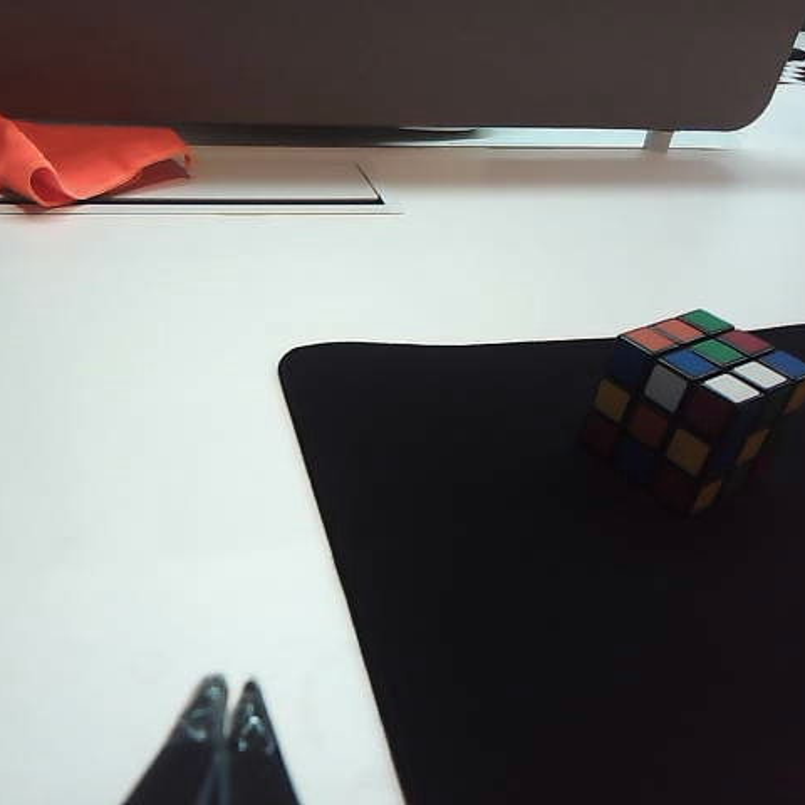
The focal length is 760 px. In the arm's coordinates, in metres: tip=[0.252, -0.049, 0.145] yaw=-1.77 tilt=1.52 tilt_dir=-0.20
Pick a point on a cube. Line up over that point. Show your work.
Cube: pixel (696, 393)
Where the gripper would land: below the image
Offset right in the image ≈ 0.159 m
Offset up in the image ≈ 0.192 m
Image right, in the arm's axes = (cos(yaw), sin(yaw)) = (cos(-1.77), sin(-1.77)) = (-0.198, -0.980)
Image up, in the arm's axes = (-sin(yaw), cos(yaw)) = (0.980, -0.198)
Move = offset right · image right + offset up · image up = 0.159 · (-0.198, -0.980) + 0.192 · (0.980, -0.198) = (0.157, -0.194) m
Goal = tip + move = (0.252, -0.049) + (0.157, -0.194) = (0.409, -0.243) m
Length of the move = √(0.157² + (-0.194)²) = 0.250 m
Lined up to begin with (within 0.02 m)? 0.250 ≥ 0.02, so no
